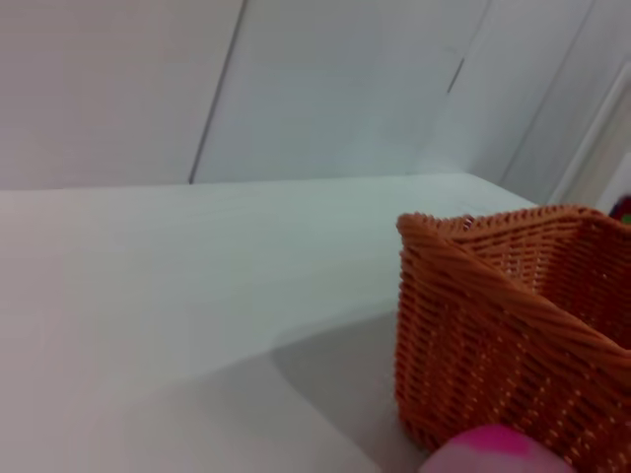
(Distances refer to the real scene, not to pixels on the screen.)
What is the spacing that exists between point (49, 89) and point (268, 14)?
0.175 meters

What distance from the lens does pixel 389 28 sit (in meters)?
0.581

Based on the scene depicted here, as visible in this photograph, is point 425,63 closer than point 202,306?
No

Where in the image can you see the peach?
(497,453)

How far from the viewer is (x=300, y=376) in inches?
12.70

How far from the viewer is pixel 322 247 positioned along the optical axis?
1.598 feet

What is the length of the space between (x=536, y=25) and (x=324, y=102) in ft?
1.391

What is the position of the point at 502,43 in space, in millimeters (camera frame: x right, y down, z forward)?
(248, -251, 778)

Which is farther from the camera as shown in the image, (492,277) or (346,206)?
(346,206)

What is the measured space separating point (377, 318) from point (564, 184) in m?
1.048

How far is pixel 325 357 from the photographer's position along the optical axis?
0.347 meters

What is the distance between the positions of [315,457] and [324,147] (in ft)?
1.259

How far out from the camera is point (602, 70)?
1.120 metres

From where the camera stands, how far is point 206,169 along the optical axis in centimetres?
50.0

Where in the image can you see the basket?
[493,325]

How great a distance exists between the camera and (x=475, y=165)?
918mm

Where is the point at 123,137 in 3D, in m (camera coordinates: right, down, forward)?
(-0.128, -0.071, 0.418)

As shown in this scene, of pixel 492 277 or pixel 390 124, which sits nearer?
pixel 492 277

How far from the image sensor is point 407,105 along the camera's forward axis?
0.683 meters
